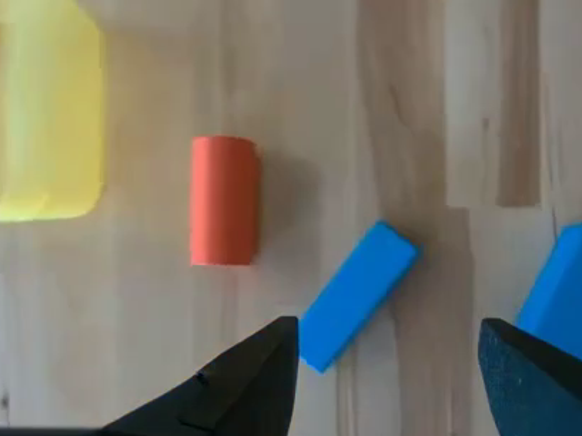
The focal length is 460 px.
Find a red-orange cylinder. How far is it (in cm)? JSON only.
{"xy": [227, 163], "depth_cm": 21.0}
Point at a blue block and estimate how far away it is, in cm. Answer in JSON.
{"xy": [383, 257], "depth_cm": 21.0}
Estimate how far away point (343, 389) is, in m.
0.23
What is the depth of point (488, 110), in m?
0.22
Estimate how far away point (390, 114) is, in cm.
22.3
